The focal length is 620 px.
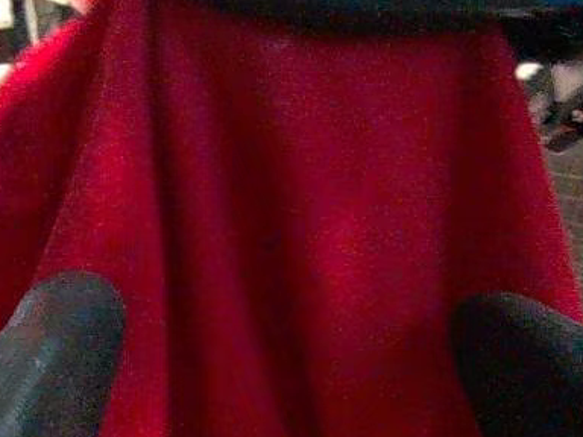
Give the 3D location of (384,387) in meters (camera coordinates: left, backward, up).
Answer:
(-0.016, -0.105, -0.029)

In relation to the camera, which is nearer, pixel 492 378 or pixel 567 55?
pixel 492 378

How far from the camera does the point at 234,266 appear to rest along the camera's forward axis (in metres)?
0.11

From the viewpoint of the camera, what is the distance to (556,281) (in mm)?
102

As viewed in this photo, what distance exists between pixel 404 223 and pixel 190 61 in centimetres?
4.5

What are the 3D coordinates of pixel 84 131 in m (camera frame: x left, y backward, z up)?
(0.036, -0.106, 0.015)

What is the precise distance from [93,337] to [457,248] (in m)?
0.06

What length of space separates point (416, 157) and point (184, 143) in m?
0.04

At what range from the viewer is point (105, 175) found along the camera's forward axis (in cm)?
9.9

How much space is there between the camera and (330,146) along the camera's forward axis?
10.2cm

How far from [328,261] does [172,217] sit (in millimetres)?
28

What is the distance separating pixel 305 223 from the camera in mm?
103

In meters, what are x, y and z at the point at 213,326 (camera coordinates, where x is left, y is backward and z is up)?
(0.014, -0.107, -0.020)

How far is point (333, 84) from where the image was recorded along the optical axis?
0.329 ft

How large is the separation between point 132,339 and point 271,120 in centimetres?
4.4

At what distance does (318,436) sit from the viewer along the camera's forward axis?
0.347 ft

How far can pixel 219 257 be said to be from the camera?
10.6 cm

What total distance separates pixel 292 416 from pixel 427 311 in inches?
1.18

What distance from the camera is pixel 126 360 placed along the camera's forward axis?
0.10m
